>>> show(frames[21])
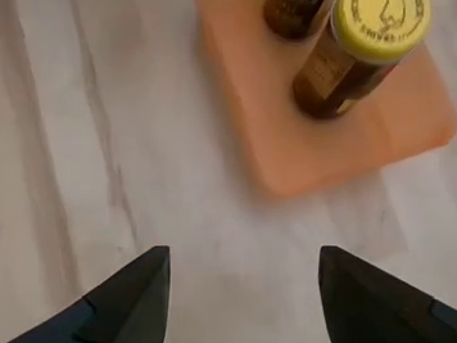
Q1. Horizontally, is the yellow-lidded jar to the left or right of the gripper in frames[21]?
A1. right

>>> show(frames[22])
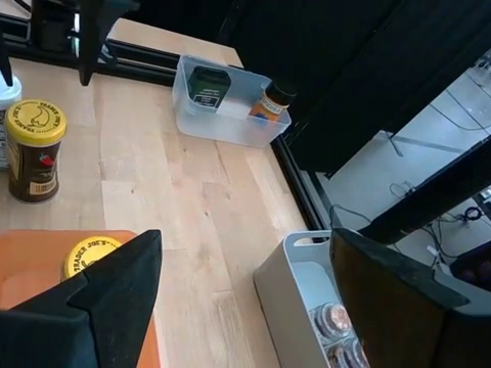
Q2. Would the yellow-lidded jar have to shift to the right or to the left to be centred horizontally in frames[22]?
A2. right

